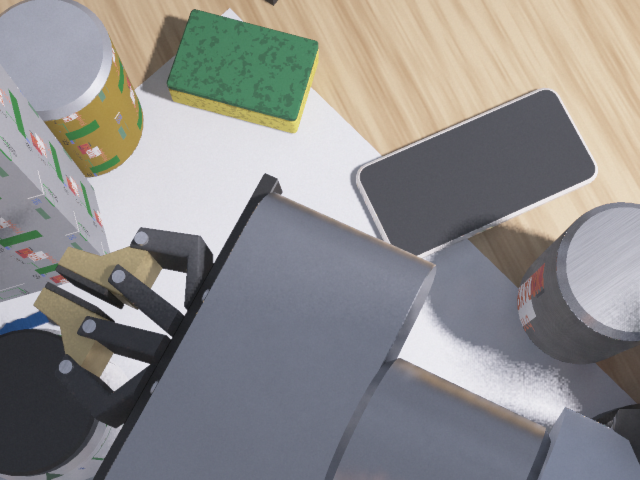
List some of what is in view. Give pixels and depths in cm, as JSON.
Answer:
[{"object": "phone", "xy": [476, 174], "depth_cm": 62.1}, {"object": "can", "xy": [586, 288], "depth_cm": 50.0}]

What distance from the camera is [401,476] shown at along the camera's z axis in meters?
0.282

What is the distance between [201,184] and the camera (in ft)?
2.059

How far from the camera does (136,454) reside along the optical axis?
305 millimetres

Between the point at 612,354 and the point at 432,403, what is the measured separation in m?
0.295

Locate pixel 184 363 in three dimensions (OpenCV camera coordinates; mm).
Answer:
(-44, 40, 313)

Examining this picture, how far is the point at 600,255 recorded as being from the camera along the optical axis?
50.4 cm

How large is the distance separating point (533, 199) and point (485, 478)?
36.3 cm

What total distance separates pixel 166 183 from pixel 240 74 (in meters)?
0.085

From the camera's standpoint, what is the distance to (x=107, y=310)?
1.993 feet

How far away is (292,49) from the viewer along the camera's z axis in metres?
0.620

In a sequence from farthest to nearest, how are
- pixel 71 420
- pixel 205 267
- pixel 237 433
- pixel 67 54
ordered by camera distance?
pixel 67 54
pixel 71 420
pixel 205 267
pixel 237 433

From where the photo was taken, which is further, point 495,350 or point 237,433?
point 495,350

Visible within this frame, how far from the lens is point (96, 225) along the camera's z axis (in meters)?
0.591

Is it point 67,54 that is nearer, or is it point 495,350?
point 67,54

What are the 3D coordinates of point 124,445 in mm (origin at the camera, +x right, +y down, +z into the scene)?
(-61, 65, 306)

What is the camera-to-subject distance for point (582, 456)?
0.901ft

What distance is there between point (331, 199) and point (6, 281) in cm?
20.5
